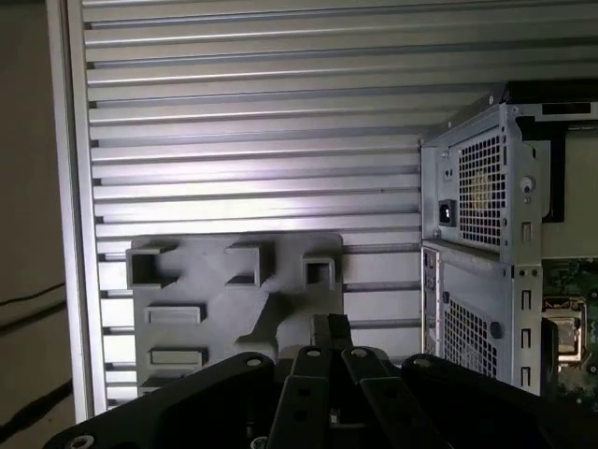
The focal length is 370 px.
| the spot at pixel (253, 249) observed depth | 13.3 in. |
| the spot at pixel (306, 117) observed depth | 14.5 in. |
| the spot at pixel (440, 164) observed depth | 13.5 in. |
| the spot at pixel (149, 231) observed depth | 15.1 in. |
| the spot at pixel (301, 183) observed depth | 14.7 in. |
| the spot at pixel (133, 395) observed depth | 15.6 in. |
